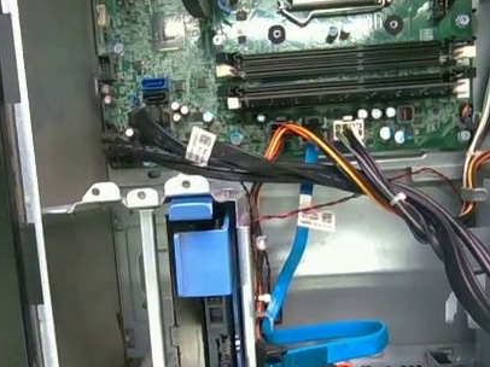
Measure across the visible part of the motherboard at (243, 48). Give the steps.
Actual size ≈ 24.0 cm
Opposite edges: (97, 48), (472, 48)
Size in pixels = 472 − 97 = 375 px
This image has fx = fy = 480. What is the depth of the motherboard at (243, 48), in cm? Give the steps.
Depth = focal length × actual size / size in pixels = 480 × 24.0 / 375 = 30.7 cm
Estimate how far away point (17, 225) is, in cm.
17.9
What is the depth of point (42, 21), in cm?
23.8
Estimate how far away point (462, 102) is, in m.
0.311
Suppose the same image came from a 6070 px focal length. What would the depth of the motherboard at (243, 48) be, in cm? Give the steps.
Depth = focal length × actual size / size in pixels = 6070 × 24.0 / 375 = 388.5 cm
